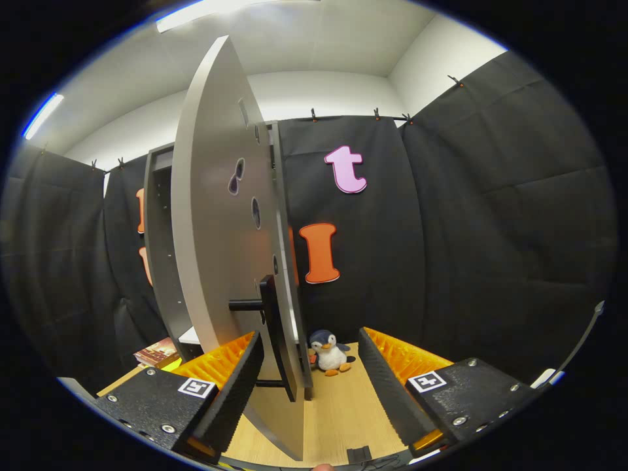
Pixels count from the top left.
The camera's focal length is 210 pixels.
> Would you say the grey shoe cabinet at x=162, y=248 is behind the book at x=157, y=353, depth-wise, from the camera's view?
No
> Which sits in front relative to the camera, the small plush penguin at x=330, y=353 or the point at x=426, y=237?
The small plush penguin at x=330, y=353
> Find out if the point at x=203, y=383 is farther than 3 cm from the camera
Yes
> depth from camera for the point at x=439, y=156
83.9 cm
